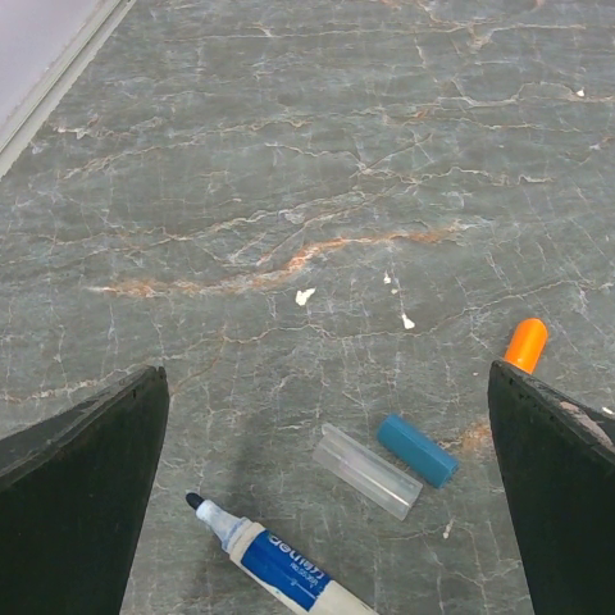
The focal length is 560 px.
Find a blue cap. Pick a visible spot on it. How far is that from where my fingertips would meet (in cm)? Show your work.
Where the fingertips would meet: at (326, 378), depth: about 14.9 cm
Blue cap: at (410, 445), depth: about 20.0 cm
Ahead = object depth - fingertip depth = 20.0 - 14.9 = 5.1 cm
Right of the fingertips: about 3.0 cm
Down from the fingertips: about 3.1 cm
Total distance = sqrt(ahead^2 + right^2 + down^2) = sqrt(5.1^2 + 3.0^2 + 3.1^2) = 6.7 cm
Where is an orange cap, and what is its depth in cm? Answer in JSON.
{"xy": [531, 333], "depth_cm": 22.2}
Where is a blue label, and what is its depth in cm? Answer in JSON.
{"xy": [278, 564], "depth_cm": 17.6}
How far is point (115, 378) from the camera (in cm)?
23.1
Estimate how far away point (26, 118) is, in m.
0.329
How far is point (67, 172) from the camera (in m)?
0.300
